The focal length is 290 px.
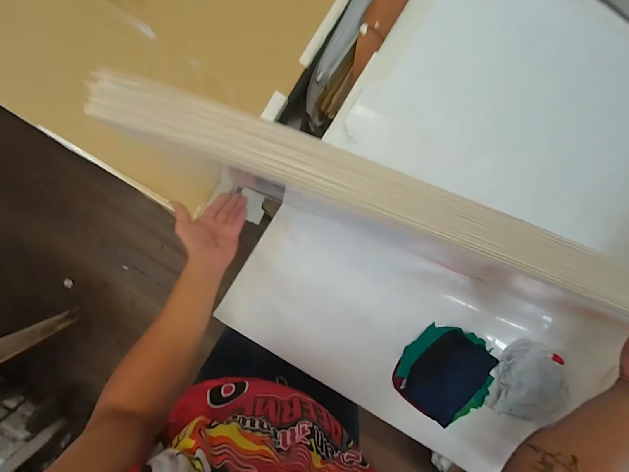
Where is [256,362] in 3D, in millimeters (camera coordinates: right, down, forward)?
(-107, 234, 526)

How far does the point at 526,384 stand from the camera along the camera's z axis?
1.743 ft

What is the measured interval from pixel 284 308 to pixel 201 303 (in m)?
0.163

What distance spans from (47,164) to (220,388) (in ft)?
4.127

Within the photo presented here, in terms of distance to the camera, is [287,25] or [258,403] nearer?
[258,403]

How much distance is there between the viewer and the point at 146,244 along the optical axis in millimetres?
1472

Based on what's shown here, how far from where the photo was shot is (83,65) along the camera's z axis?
695 mm

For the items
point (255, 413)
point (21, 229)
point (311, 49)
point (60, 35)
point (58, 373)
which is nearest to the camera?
point (255, 413)

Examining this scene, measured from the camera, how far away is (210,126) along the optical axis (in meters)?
0.244

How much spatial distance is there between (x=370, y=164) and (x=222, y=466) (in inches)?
10.88

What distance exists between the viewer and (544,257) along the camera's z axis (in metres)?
0.258

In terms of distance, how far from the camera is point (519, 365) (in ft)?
1.736

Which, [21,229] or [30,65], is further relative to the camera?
[21,229]

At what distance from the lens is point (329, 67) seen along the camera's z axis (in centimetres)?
57.2

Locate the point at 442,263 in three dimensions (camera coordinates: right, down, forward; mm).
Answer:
(243, 51, 541)

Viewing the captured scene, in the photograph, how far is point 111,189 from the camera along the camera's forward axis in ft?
4.289

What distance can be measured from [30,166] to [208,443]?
1391mm

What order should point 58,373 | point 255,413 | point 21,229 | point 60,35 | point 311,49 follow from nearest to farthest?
point 255,413 < point 311,49 < point 60,35 < point 21,229 < point 58,373

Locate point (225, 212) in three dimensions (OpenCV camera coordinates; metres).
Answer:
(-0.167, -0.045, 0.535)

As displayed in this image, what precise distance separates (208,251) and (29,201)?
1.193 metres

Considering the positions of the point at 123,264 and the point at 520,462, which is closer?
the point at 520,462

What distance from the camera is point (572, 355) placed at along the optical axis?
1.728 ft

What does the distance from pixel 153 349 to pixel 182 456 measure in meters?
0.190
